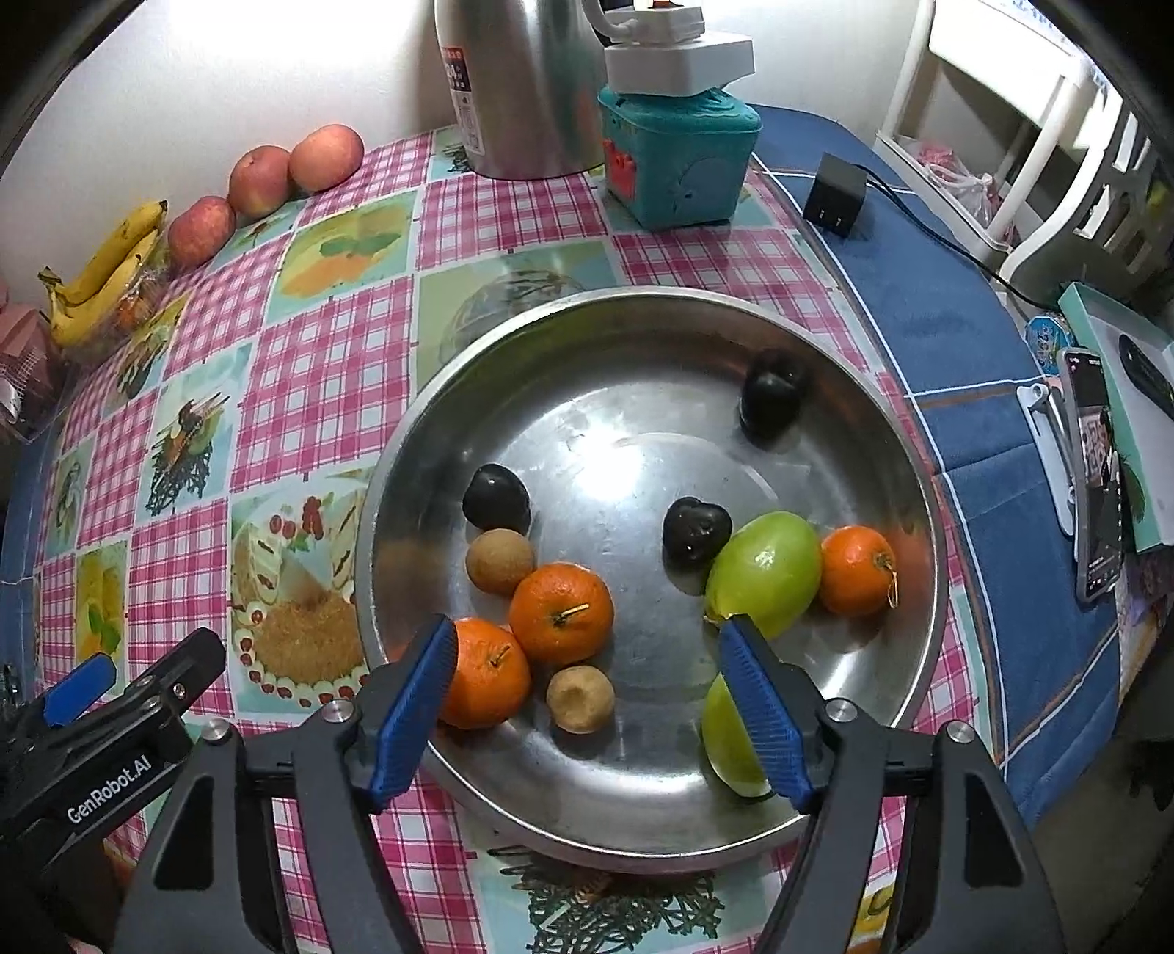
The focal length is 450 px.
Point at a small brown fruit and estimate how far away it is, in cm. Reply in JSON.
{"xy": [499, 558], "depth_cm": 16.2}
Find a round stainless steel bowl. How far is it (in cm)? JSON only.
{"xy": [601, 395], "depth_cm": 20.4}
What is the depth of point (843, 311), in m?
0.219
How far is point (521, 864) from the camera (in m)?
0.137
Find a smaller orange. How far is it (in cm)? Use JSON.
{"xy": [560, 610], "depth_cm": 14.7}
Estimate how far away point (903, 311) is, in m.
0.220
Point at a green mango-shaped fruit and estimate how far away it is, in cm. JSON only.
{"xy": [764, 574], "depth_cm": 14.2}
